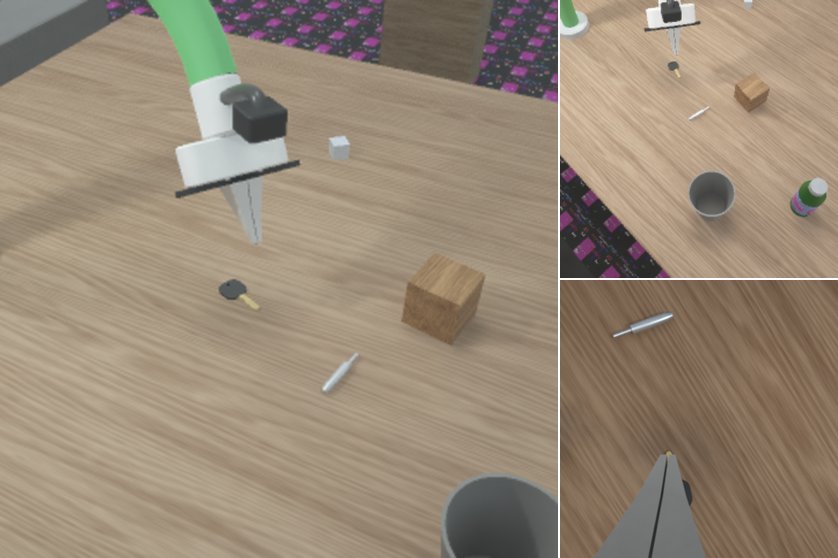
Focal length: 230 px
1. How far into the scene is the plug at (x=646, y=324), counting from the camera in m? Leave out the unit.
0.210
2. At what distance from the camera does pixel (x=702, y=390) appear in m? Leave out the unit.
0.222
3. How far would I have to move to get from the plug at (x=646, y=324) to pixel (x=581, y=511) in a straight line in m? Leave out the unit.
0.180
4. Estimate, in the real 3D scene, the distance from pixel (x=804, y=497) to pixel (x=788, y=542). [m] Leave out the unit.
0.045
5. What's the distance to pixel (x=804, y=497) from the camera position in m? Leave out the unit.
0.229
6. So how far away from us is pixel (x=788, y=542) in this picture in m? Leave out the unit.
0.227
7. Say the depth of pixel (x=590, y=318). [m] Leave out the unit.
0.213
